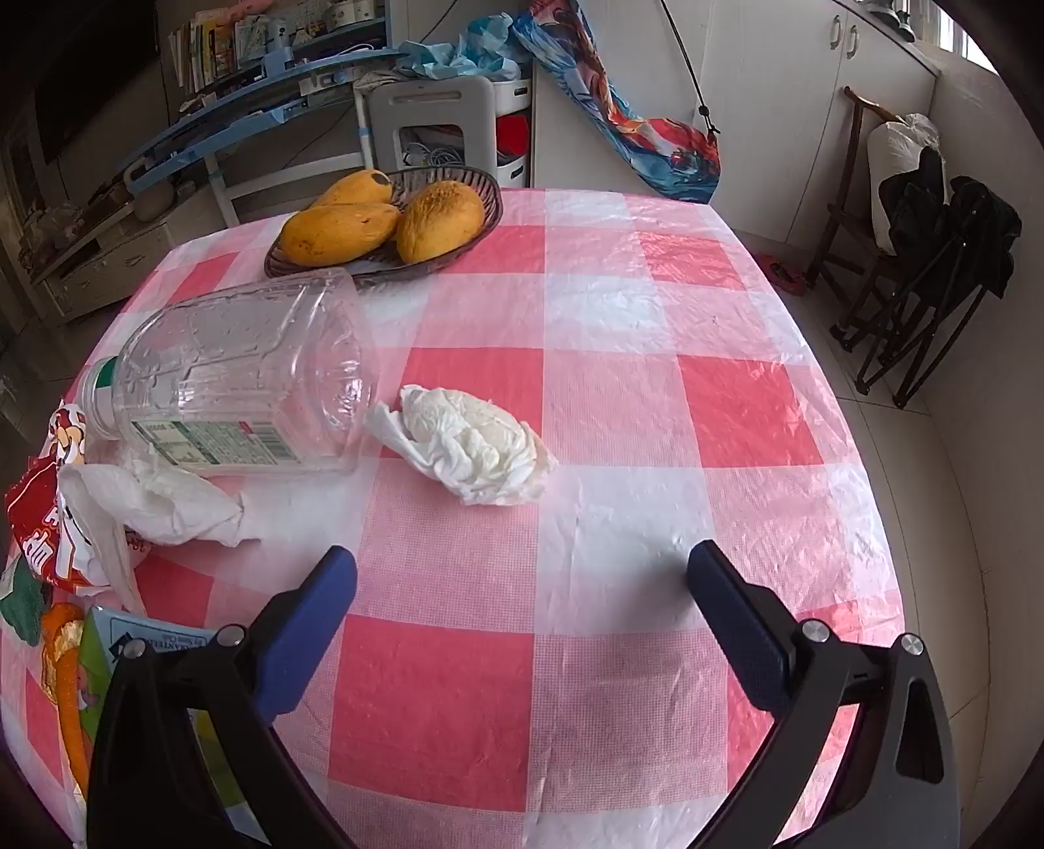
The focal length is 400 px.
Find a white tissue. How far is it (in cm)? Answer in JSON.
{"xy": [455, 437], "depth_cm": 11.6}
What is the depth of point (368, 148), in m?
0.801
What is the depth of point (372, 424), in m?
0.117
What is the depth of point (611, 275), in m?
0.186
